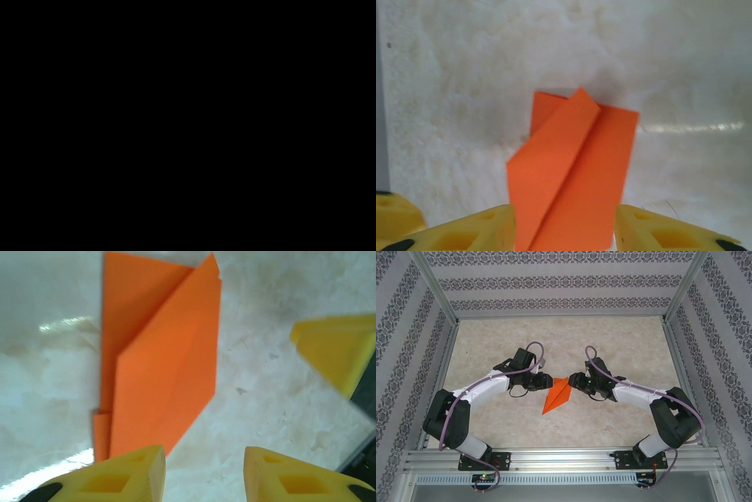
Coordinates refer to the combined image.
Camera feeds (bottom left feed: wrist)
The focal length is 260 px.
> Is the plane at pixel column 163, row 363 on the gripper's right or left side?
left
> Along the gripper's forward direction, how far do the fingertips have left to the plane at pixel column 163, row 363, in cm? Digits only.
10
